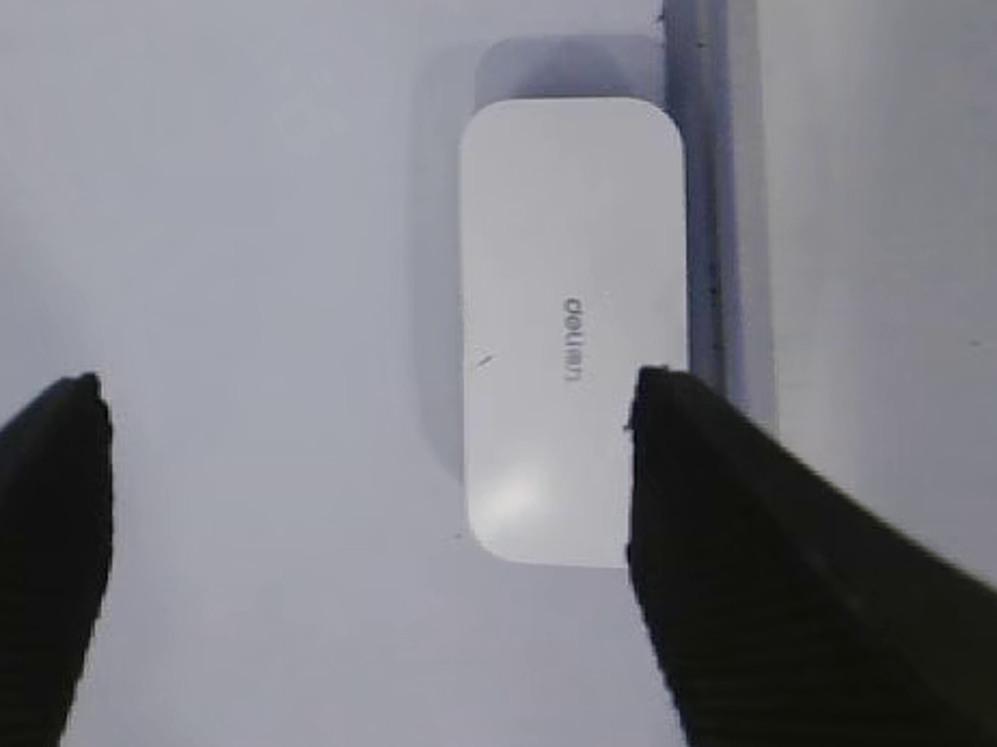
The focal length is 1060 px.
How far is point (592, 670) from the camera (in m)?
0.327
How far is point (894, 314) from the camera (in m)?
0.315
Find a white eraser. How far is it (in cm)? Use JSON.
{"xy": [575, 225], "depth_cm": 29.0}
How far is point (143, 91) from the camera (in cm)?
34.0
